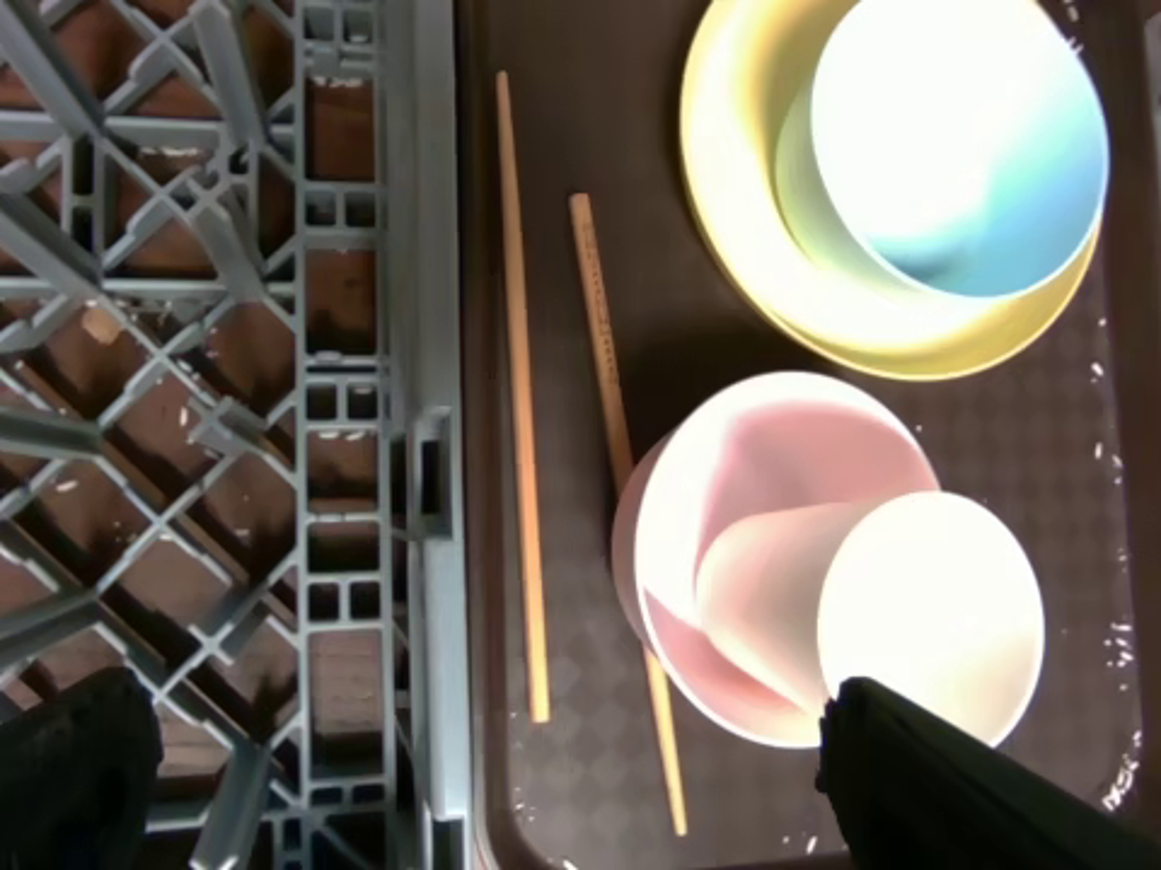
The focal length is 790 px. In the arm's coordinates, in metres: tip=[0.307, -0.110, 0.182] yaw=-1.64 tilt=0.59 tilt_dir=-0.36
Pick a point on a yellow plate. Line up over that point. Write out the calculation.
Yellow plate: at (760, 39)
Spot straight below the gripper: (398, 606)
Gap right in the image ≈ 0.139 m
Gap up in the image ≈ 0.211 m
Image right, in the arm's axes = (cos(yaw), sin(yaw)) = (cos(-1.64), sin(-1.64)) = (-0.069, -0.998)
Image up, in the arm's axes = (-sin(yaw), cos(yaw)) = (0.998, -0.069)
Move = gap right × image right + gap up × image up = 0.139 × (-0.069, -0.998) + 0.211 × (0.998, -0.069) = (0.201, -0.153) m
New position = tip + move = (0.307, -0.110) + (0.201, -0.153) = (0.508, -0.263) m
Distance to move = √(0.201² + (-0.153)²) = 0.253 m
Lined up before moving (within 0.02 m)? 0.253 ≥ 0.02, so no
